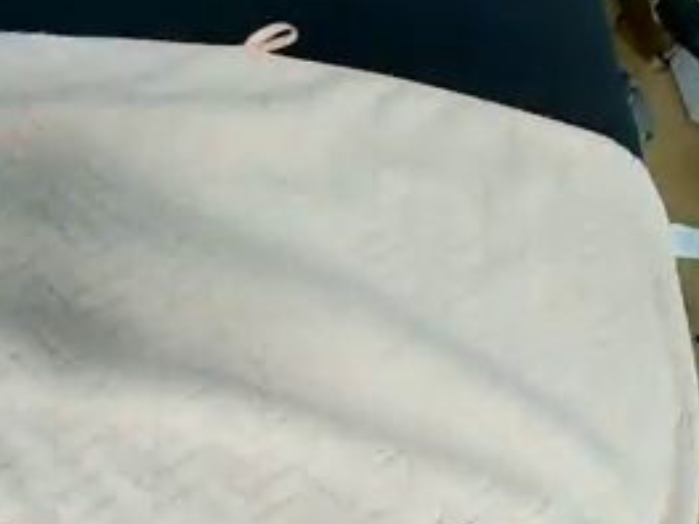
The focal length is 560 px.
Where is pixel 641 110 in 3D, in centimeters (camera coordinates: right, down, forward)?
(89.1, -52.7, 156.1)

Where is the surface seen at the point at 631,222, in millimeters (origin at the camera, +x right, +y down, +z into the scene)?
(222, -42, 409)

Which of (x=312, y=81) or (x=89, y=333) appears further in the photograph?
(x=312, y=81)

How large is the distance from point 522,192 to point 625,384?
154mm

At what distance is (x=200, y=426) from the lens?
262 mm

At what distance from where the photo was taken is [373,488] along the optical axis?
272mm

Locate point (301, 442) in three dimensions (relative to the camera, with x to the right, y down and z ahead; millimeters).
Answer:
(-25, 90, 272)

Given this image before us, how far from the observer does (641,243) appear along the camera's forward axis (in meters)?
0.404

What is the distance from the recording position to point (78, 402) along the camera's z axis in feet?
0.825

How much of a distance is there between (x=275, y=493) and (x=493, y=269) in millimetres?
196

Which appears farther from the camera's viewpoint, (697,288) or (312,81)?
(697,288)

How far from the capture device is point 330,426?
0.280 meters

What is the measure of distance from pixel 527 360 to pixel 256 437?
6.84 inches

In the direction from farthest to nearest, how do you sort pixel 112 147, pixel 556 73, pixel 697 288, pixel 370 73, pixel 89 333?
pixel 697 288, pixel 556 73, pixel 370 73, pixel 112 147, pixel 89 333

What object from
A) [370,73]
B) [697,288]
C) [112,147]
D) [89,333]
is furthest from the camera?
[697,288]

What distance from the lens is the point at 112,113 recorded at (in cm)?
33.3

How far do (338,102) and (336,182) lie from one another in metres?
0.062

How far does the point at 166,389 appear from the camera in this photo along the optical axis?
26.7cm

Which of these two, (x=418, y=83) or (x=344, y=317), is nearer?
(x=344, y=317)

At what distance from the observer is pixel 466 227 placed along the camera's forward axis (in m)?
0.364

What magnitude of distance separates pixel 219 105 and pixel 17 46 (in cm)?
16.2

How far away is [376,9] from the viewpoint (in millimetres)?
417

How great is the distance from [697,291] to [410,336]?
56.35 inches
